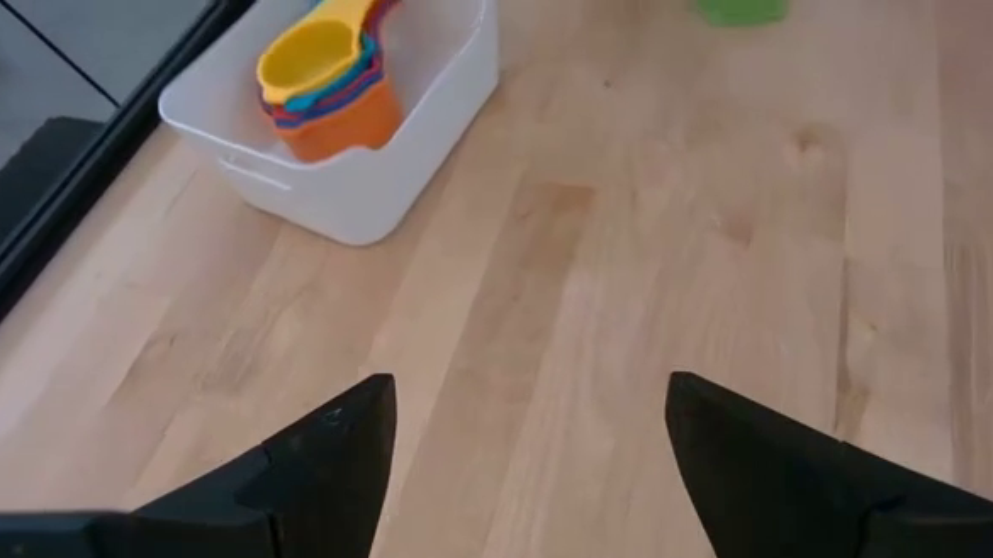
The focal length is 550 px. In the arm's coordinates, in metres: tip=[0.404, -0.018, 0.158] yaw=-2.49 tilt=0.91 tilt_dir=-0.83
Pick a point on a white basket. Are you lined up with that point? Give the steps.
White basket: pixel (347, 195)
Going straight down, the gripper lands at: (550, 541)
Offset right in the picture ~ -0.100 m
Offset up in the picture ~ 0.173 m
Picture right, in the arm's axes = (cos(yaw), sin(yaw)) = (cos(-2.49), sin(-2.49)) = (-0.795, -0.606)
Picture up, in the arm's axes = (-sin(yaw), cos(yaw)) = (0.606, -0.795)
Move = offset right * picture right + offset up * picture up = -0.100 * (-0.795, -0.606) + 0.173 * (0.606, -0.795) = (0.184, -0.077) m
Goal = tip + move = (0.404, -0.018) + (0.184, -0.077) = (0.588, -0.095) m
Length of the move = sqrt(0.184**2 + (-0.077)**2) = 0.199 m
Lined up (within 0.02 m)? 0.199 >= 0.02, so no
